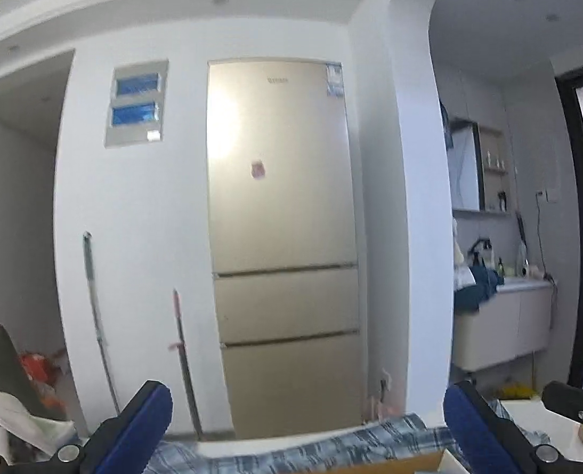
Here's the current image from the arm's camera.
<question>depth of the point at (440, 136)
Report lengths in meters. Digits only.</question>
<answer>1.362</answer>
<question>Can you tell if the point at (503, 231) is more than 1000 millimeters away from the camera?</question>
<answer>Yes.</answer>
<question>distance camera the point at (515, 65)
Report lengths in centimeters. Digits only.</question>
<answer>169.1</answer>
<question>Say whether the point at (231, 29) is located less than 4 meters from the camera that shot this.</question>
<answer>Yes.</answer>
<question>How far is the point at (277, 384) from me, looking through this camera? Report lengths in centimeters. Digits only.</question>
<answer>111.4</answer>
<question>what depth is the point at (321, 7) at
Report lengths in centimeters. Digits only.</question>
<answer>163.5</answer>
